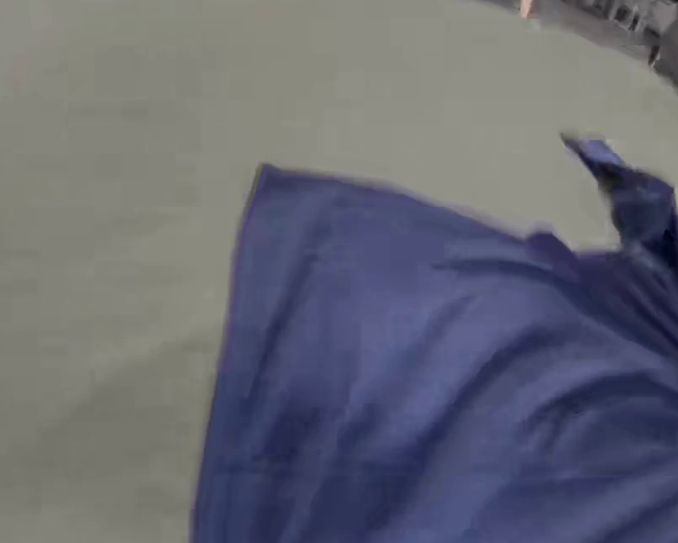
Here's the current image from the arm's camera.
Which one is farther, camera-wise: pixel (x=24, y=23) or pixel (x=407, y=248)?
Pixel (x=24, y=23)

Distance, pixel (x=19, y=541) to pixel (x=24, y=23)?
82.4 cm

Estimate how far from the lens pixel (x=261, y=352) is.
26.8 cm

